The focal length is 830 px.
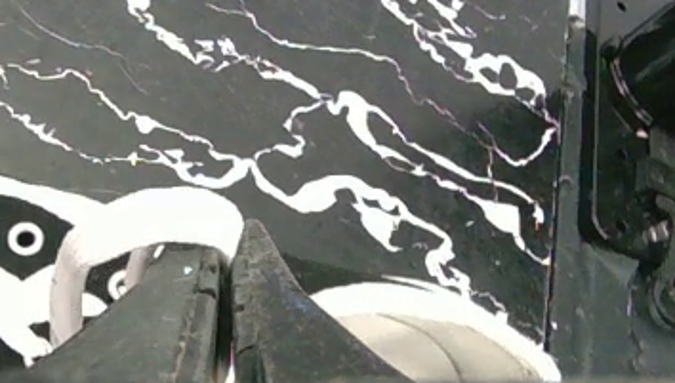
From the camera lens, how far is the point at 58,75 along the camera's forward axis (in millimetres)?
284

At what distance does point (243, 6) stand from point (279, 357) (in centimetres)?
27.3

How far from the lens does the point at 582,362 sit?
0.344m

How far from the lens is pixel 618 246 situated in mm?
376

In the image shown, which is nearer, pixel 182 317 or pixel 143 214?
pixel 182 317

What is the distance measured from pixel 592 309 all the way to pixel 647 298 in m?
0.032

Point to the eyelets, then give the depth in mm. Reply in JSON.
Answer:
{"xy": [29, 239], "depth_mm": 204}

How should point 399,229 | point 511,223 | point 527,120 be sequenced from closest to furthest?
point 399,229 < point 511,223 < point 527,120

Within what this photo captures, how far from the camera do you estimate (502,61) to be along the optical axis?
40.1 cm

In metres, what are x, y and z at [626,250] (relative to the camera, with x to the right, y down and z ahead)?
(0.125, 0.025, 0.379)

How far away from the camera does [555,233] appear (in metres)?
0.370

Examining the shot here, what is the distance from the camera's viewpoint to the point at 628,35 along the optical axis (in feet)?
1.390

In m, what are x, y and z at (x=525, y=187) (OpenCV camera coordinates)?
(0.080, -0.002, 0.371)

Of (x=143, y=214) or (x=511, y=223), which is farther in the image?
(x=511, y=223)

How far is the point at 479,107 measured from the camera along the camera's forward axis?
380mm

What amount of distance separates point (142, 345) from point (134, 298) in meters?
0.017

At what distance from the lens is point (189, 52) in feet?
1.037

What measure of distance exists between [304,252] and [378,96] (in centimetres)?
8.6
